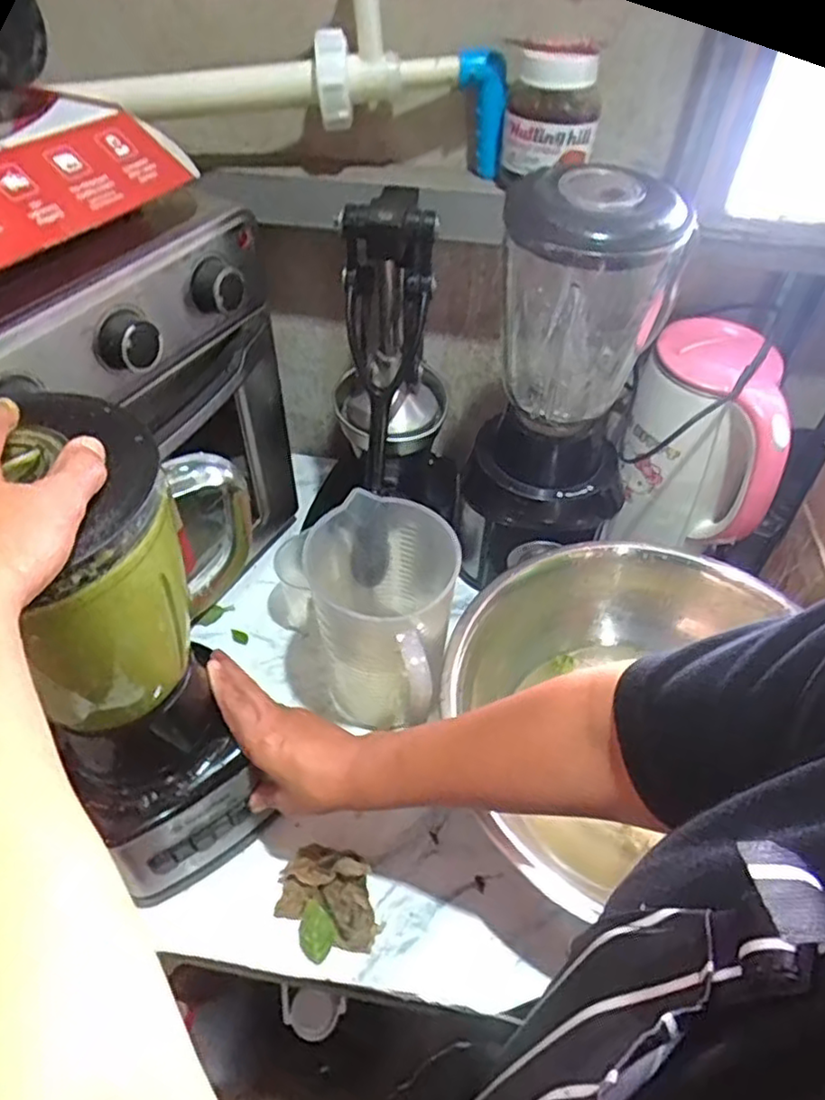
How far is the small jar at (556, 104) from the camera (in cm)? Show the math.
Endpoints: (514, 39), (505, 187)
Physical size ≈ 12.5 cm
Apparent size = sqrt((514 - 505)^2 + (187 - 39)^2) = 148 px
Focal length ≈ 670 px
Distance = focal length * physical size / apparent size = 670 * 12.5 / 148 = 56.6 cm
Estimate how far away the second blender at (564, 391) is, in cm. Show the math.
Endpoints: (556, 165), (487, 585)
Physical size ≈ 41.0 cm
Apparent size = sqrt((556 - 487)^2 + (585 - 165)^2) = 426 px
Distance = focal length * physical size / apparent size = 670 * 41.0 / 426 = 64.5 cm
